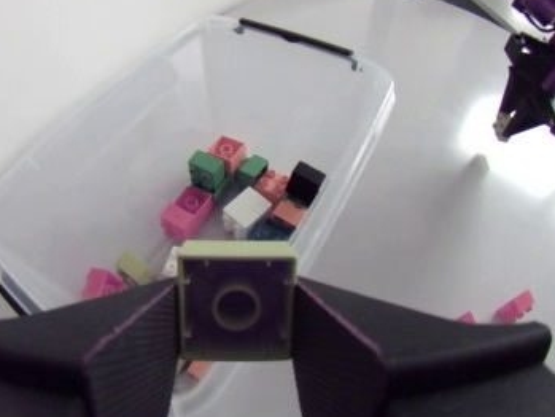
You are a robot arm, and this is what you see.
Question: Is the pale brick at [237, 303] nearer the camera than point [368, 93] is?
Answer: Yep

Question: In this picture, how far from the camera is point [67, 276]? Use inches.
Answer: 10 in

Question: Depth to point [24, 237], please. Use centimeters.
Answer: 20 cm

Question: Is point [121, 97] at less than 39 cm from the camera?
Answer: Yep

